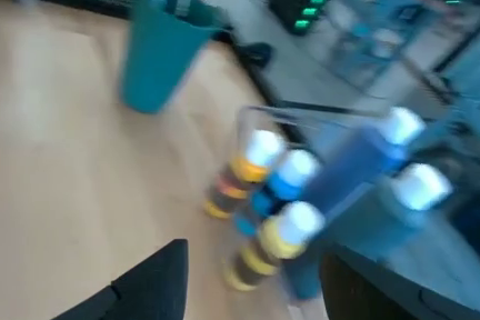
[request] A gripper heading camera-left to come level with the teal cup halts here. Which error is this, overshot or stopped short?
[reply] stopped short
[request] If y counts upward from the bottom of the image, does min(y of the teal cup, y of the blue bottle @ <281, 190>) equal the y of the teal cup?
[reply] no
[request] Suppose I rotate this shot 90° counterclockwise to make it portrait. Will the teal cup sit higher or lower in the frame than the blue bottle @ <281, 190>?
[reply] lower
